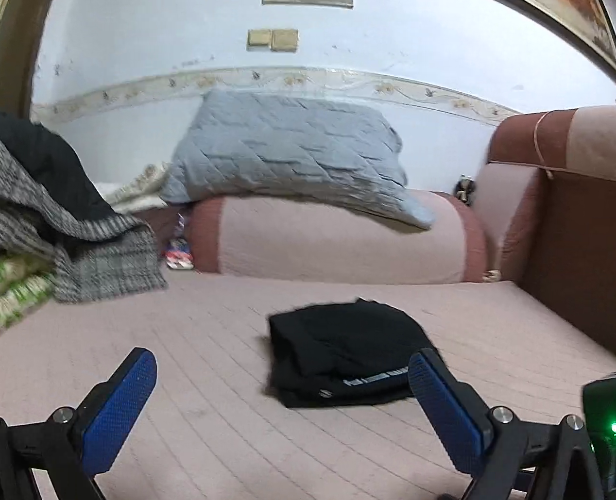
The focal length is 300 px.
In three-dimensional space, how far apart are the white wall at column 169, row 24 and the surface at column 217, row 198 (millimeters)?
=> approx. 774 millimeters
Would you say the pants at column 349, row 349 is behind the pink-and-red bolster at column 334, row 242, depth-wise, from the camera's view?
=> nope
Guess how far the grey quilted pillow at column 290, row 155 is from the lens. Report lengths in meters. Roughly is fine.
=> approx. 0.67 meters
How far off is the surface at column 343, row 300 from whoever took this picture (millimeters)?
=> approx. 585 millimeters
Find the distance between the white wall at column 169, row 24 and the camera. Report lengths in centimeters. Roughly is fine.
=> approx. 78 centimeters
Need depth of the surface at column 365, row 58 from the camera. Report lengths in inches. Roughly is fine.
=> approx. 34 inches
